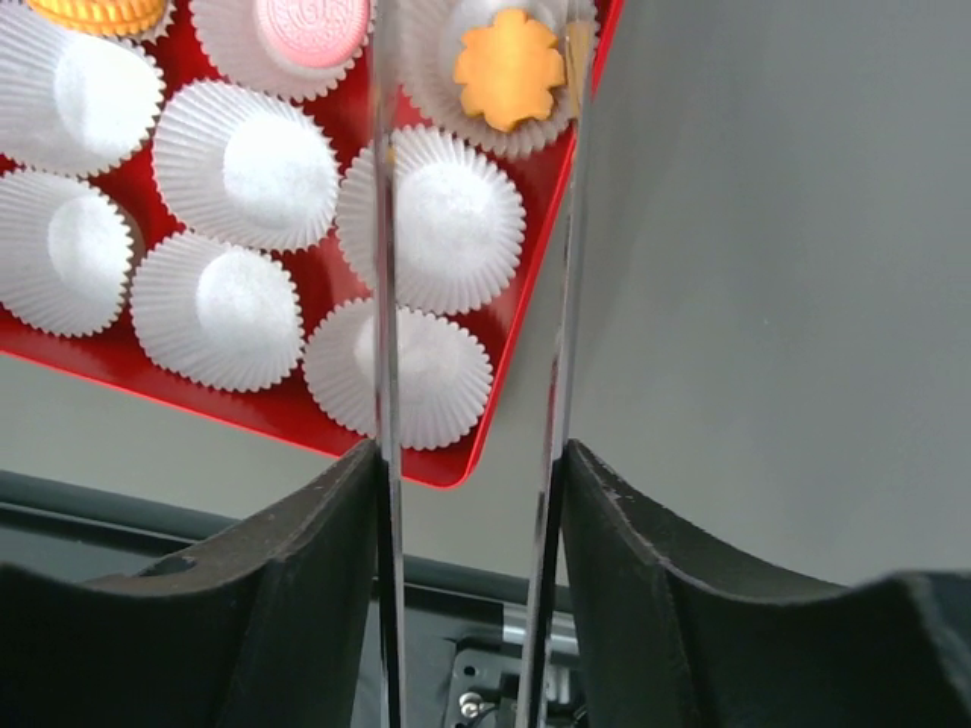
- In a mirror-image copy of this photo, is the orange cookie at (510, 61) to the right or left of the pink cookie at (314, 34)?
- left
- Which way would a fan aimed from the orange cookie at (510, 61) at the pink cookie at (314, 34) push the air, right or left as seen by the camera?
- left
